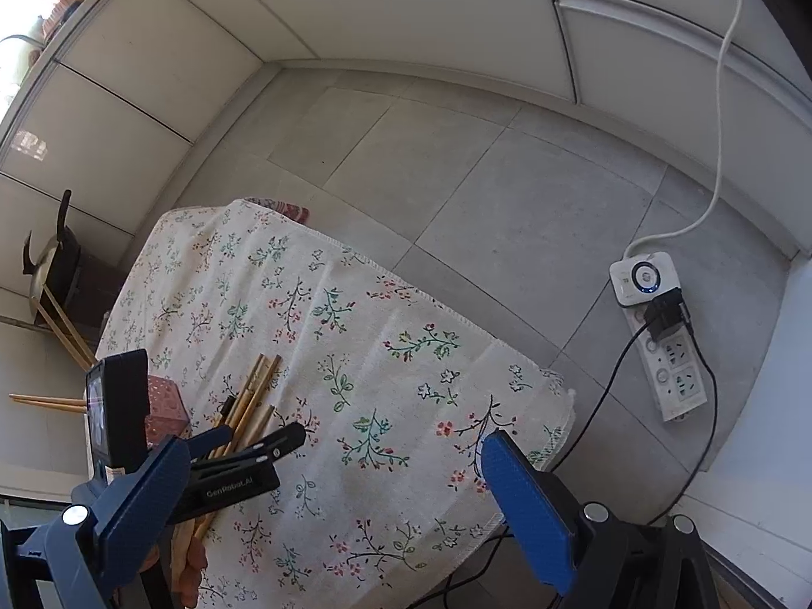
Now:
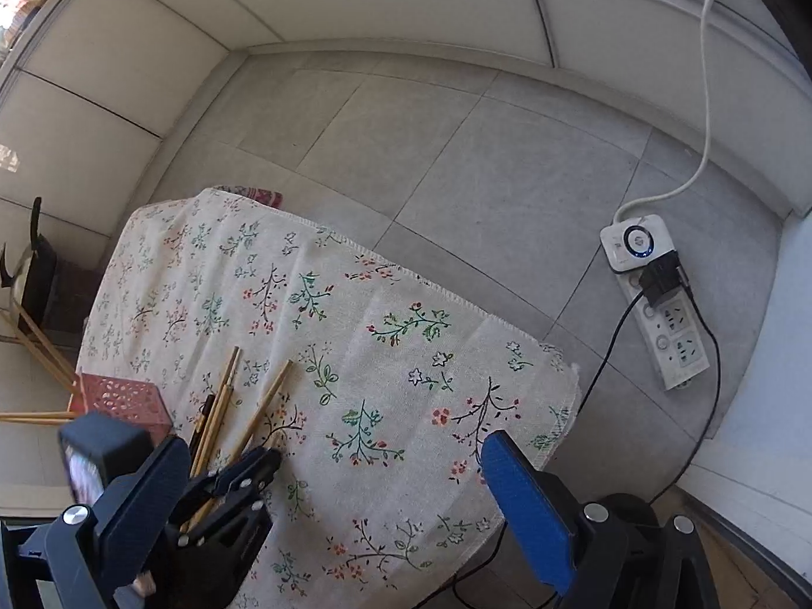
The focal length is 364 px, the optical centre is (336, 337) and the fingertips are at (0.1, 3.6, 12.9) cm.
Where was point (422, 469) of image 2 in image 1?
[424, 476]
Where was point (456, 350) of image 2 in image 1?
[463, 369]
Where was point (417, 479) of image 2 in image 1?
[419, 485]
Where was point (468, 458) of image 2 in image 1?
[466, 468]
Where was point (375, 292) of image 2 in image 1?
[393, 311]
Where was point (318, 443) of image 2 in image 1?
[329, 447]
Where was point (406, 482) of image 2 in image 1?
[409, 487]
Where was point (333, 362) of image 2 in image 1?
[349, 373]
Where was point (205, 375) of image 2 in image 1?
[226, 376]
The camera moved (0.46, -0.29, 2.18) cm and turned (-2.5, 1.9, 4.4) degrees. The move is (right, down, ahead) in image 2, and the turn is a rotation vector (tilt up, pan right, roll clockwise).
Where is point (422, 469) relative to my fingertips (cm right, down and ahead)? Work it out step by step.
Match in image 1: (424, 476)
Lens distortion: small
Without the rotation = (424, 476) rotated by (2.5, -1.9, -4.4) degrees = (420, 451)
Shift in y = 451 − 469 = -18 px
Pixels from centre = 451 − 337 = 114 px
Depth = (focal length × move down − pixels from centre × move ahead) / shift = (364 × (-0.29) − 114 × 2.18) / (-18) = (-105.56 − 248.52) / (-18) = -354.08 / (-18) = 19.7 cm
Right of the camera ≈ 5.0 cm
Down from the camera ≈ 7.7 cm
From the fingertips = (right, down, depth) − fingertips = (5.0, 7.7, 19.7) − (0.1, 3.6, 12.9) = (4.9, 4.1, 6.8) cm
Between the fingers? no
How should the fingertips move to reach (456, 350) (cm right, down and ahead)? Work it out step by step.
Match in image 1: (463, 369)
Lens distortion: small
Without the rotation = (463, 369) rotated by (2.5, -1.9, -4.4) degrees = (451, 344)
Shift in y = 344 − 350 = -6 px, too small to triangulate
Depth by eye ≈ 20.6 cm
Right of the camera ≈ 7.1 cm
Down from the camera ≈ 0.8 cm
From the fingertips = (right, down, depth) − fingertips = (7.1, 0.8, 20.6) − (0.1, 3.6, 12.9) = (7.0, -2.8, 7.7) cm
Between the fingers? no
